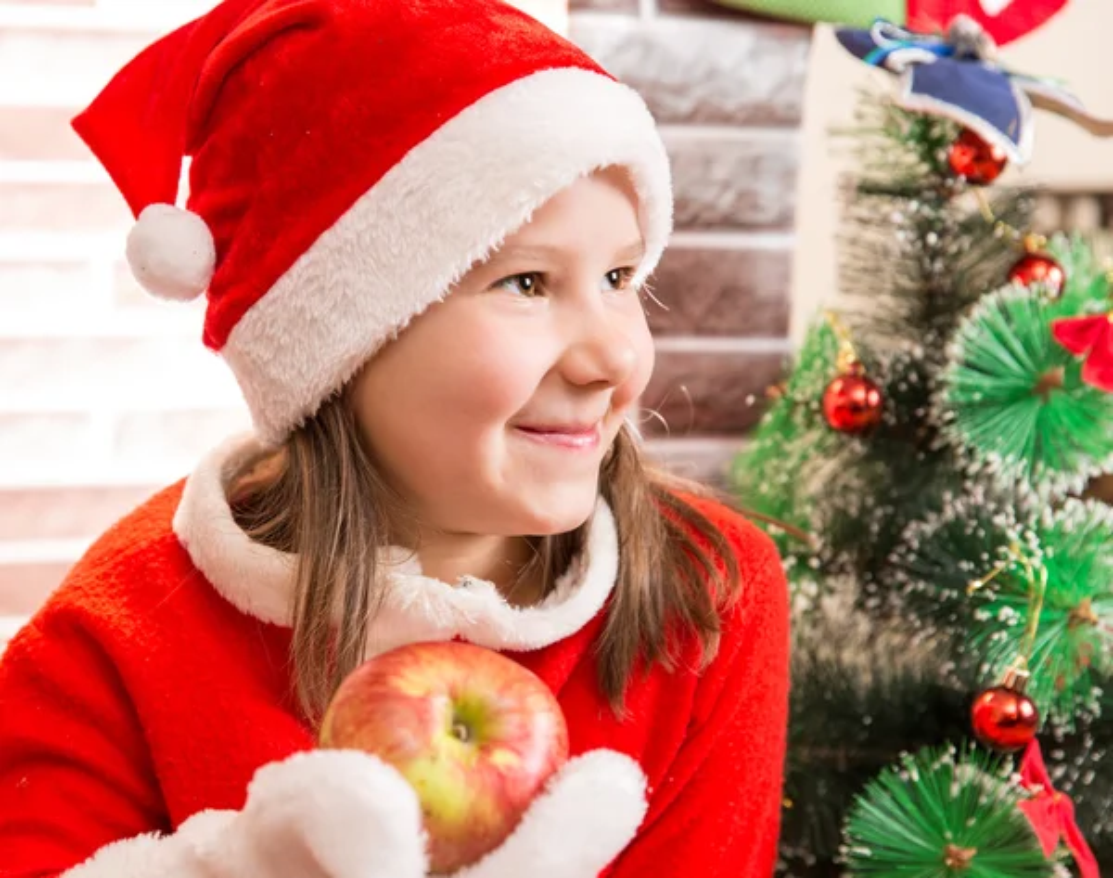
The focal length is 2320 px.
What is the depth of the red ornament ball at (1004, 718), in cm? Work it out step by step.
Opposite edges: (970, 718), (1039, 718)
True size ≈ 3.1 cm
Size in the image = 1039 - 970 = 69 px
Distance = focal length * true size / size in the image = 2320 * 3.1 / 69 = 104.2 cm
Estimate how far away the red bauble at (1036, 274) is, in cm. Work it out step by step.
Opposite edges: (1010, 268), (1064, 286)
True size ≈ 2.7 cm
Size in the image = sqrt((1064 - 1010)^2 + (286 - 268)^2) = 57 px
Distance = focal length * true size / size in the image = 2320 * 2.7 / 57 = 109.9 cm
